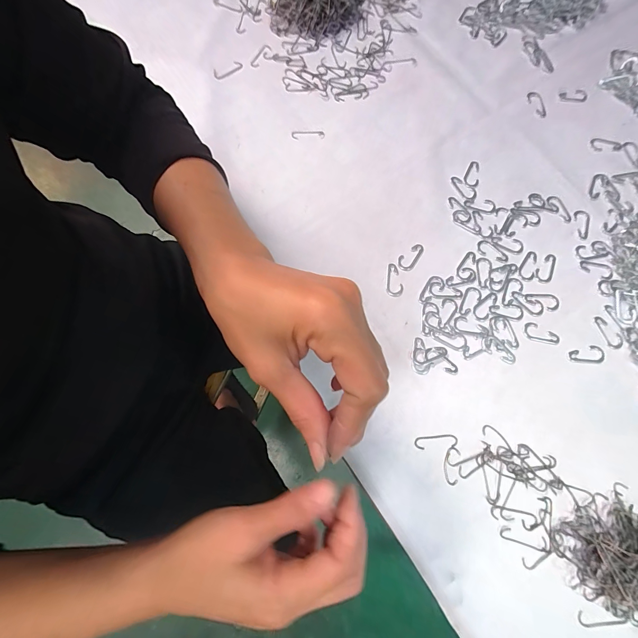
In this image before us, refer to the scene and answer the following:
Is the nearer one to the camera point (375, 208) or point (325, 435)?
point (325, 435)

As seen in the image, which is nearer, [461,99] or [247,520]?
[247,520]

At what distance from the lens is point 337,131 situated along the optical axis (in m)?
0.409

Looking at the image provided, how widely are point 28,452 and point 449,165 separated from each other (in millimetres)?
523

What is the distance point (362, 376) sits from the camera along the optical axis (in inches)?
5.37

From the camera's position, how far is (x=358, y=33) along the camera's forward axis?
444 millimetres

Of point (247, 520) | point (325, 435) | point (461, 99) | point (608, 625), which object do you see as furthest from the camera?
point (461, 99)

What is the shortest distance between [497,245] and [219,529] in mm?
373

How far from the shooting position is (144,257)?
363 mm

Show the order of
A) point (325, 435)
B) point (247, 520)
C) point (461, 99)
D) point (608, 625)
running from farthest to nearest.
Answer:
point (461, 99)
point (608, 625)
point (247, 520)
point (325, 435)

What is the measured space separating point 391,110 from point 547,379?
36.6 cm

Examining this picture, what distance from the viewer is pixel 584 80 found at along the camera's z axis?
0.418 meters

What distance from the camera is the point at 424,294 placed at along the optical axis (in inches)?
13.71

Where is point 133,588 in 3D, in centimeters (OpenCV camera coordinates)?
(-10.0, 14.4, 17.3)

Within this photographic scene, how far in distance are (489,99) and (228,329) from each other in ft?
1.507

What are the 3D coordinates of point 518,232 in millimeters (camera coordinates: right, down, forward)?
(227, -98, 368)

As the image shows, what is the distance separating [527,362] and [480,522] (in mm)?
161

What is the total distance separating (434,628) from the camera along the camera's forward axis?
33.95 inches

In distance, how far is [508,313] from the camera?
34.3 centimetres

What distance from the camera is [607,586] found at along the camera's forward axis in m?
0.271

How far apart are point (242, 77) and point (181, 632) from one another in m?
1.319

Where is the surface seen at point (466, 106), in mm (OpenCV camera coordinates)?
(188, -272, 413)
